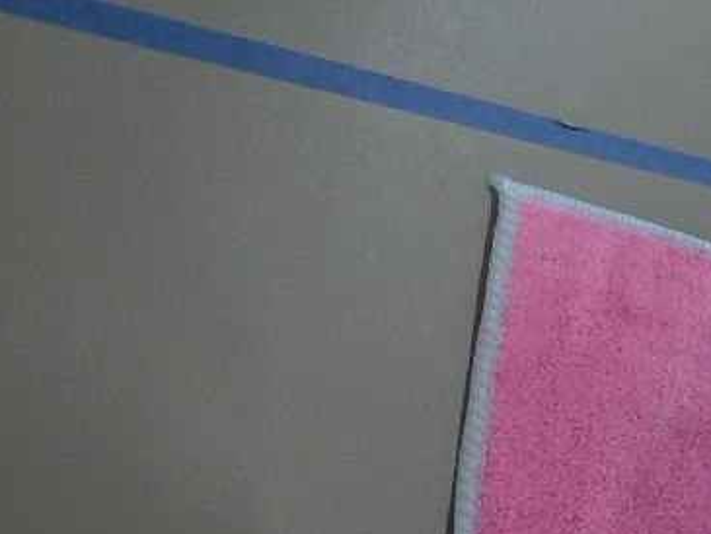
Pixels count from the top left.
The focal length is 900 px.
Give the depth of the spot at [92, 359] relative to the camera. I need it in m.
About 0.23 meters from the camera.
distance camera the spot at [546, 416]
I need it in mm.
I'd estimate 265 millimeters.
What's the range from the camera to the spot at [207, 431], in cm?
Approximately 23 centimeters.
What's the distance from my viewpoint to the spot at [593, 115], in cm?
30 centimeters or so.
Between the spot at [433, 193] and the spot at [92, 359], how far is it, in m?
I get 0.11 meters.
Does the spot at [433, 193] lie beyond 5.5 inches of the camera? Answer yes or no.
Yes
